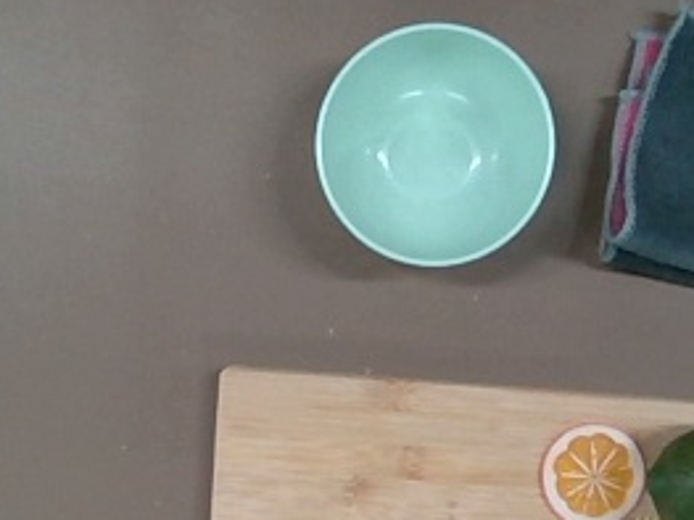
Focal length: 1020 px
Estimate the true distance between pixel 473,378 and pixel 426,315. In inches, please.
It's about 1.8 inches.
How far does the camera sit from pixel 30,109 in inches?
The camera is 23.0 inches from pixel 30,109.
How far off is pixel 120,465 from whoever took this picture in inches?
Estimated at 22.9 inches.
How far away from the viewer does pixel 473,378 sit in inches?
About 22.7 inches.
